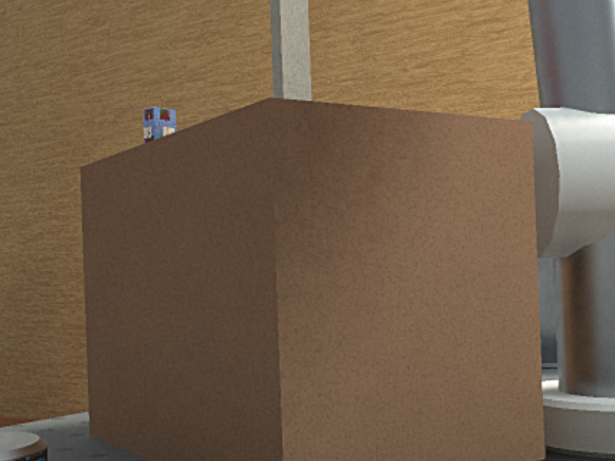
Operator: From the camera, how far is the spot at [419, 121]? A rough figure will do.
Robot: 511 millimeters.
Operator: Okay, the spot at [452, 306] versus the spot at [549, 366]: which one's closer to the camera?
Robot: The spot at [452, 306].
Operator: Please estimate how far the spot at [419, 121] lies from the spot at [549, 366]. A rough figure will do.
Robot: 604 millimeters.
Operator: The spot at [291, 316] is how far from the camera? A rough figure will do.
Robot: 453 millimeters.
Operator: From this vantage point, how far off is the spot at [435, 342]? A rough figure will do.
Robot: 508 millimeters.
